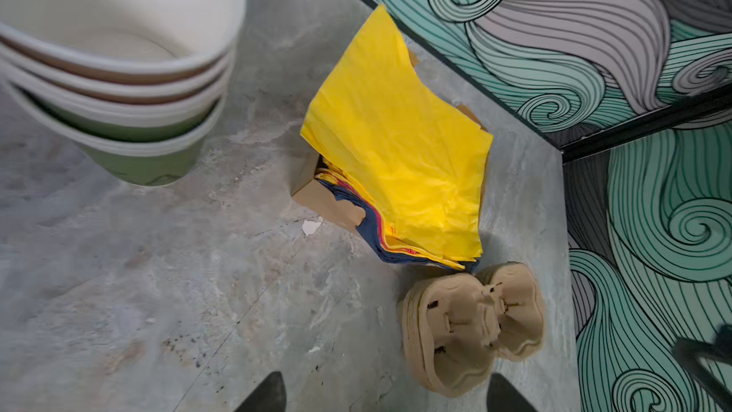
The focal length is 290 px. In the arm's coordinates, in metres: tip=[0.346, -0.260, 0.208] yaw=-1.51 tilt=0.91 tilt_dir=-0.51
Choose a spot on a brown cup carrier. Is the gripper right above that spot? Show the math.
Brown cup carrier: at (469, 321)
Where the gripper would land: (258, 332)
Offset right in the picture ≈ 0.225 m
Offset up in the picture ≈ 0.001 m
Picture right, in the arm's axes = (cos(yaw), sin(yaw)) = (cos(-1.51), sin(-1.51)) = (0.061, -0.998)
Picture up, in the arm's axes = (-sin(yaw), cos(yaw)) = (0.998, 0.061)
Move = offset right * picture right + offset up * picture up = 0.225 * (0.061, -0.998) + 0.001 * (0.998, 0.061) = (0.015, -0.224) m
New position = tip + move = (0.346, -0.260) + (0.015, -0.224) = (0.361, -0.484) m
Distance to move = sqrt(0.015^2 + (-0.224)^2) = 0.225 m
Lined up (within 0.02 m)? 0.225 >= 0.02, so no
